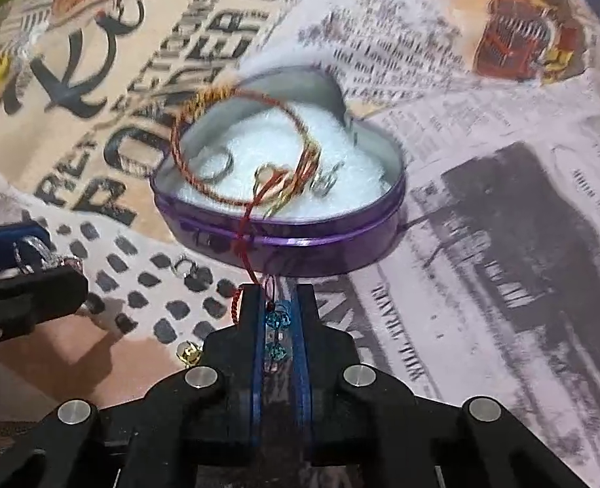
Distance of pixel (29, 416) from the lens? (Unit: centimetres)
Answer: Around 12.3 cm.
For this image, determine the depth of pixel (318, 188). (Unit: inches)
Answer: Maybe 6.3 in.
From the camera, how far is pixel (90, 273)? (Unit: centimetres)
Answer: 16.2 cm.
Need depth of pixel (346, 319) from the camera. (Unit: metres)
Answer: Roughly 0.144 m from the viewpoint.
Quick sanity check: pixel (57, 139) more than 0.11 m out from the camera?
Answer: Yes.
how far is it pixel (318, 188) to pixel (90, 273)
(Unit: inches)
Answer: Just about 4.2 in.
